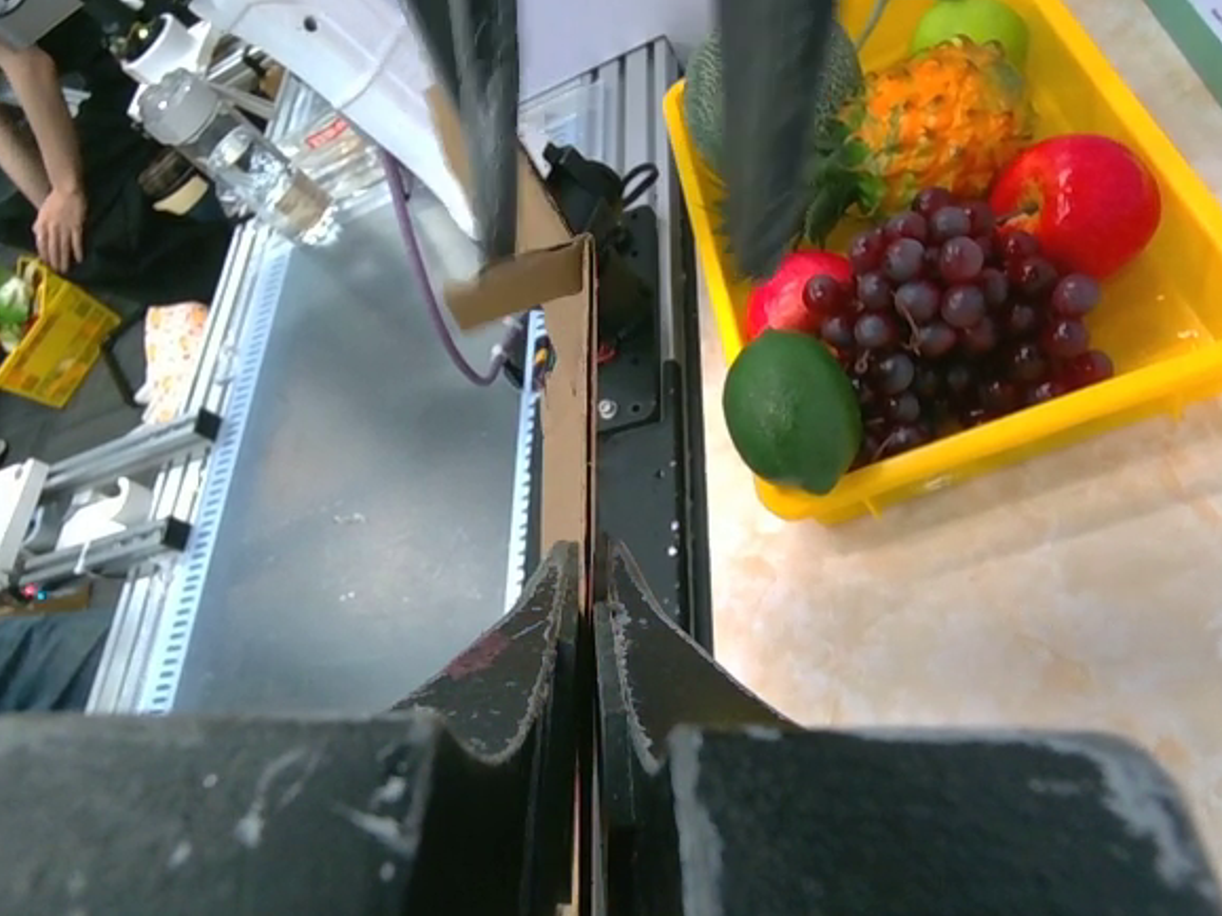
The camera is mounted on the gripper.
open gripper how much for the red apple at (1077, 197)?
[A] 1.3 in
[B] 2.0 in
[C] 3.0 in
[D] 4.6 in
C
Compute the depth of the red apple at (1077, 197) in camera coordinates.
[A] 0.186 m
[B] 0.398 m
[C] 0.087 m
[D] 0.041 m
B
